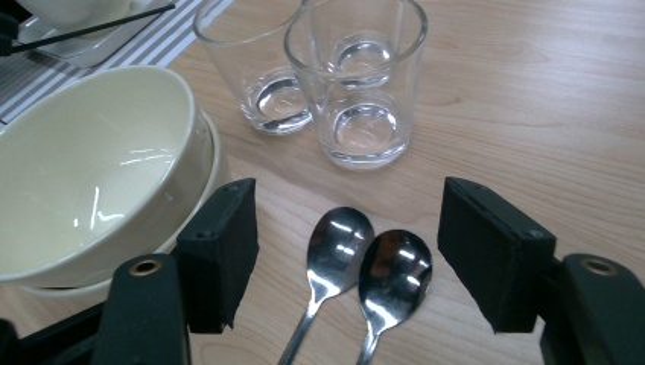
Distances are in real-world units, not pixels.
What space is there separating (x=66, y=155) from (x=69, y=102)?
0.031 metres

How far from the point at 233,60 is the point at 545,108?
0.208m

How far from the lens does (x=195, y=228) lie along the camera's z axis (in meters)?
0.073

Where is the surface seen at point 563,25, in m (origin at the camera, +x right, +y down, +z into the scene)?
(0.196, -0.127, 0.265)

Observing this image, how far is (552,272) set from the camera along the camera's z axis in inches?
2.76

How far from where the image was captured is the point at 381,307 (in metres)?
0.166

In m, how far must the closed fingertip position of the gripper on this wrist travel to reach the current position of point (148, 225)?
0.083

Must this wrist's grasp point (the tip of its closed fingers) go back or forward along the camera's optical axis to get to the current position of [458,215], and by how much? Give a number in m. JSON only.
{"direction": "back", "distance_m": 0.021}

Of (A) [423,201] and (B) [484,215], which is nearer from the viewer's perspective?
(B) [484,215]

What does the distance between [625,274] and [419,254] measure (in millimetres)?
103

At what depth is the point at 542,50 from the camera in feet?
0.831

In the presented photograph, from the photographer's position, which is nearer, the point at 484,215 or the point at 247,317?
the point at 484,215

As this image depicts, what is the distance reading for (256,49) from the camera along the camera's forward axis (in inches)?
7.40

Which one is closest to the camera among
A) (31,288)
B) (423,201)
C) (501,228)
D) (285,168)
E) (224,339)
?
(501,228)

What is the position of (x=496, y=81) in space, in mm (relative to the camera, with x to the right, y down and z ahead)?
(131, -75, 245)

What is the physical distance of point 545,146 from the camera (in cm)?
20.8

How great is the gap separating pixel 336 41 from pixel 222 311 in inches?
7.51

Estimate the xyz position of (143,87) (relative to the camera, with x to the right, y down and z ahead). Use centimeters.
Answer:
(-10.0, -5.3, 18.5)

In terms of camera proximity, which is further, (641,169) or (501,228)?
(641,169)

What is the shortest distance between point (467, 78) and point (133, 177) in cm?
24.7

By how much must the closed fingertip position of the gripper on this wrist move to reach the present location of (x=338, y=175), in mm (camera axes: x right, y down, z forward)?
(3, -11, 113)

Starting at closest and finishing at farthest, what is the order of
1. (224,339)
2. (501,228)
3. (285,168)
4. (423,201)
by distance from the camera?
(501,228) → (224,339) → (423,201) → (285,168)

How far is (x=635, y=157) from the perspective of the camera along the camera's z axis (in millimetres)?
194

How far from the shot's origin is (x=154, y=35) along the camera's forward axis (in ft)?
1.225

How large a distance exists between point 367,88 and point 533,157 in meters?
0.123

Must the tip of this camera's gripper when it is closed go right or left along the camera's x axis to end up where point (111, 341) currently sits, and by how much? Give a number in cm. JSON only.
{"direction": "left", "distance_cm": 4.1}

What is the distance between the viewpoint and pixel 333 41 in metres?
0.215
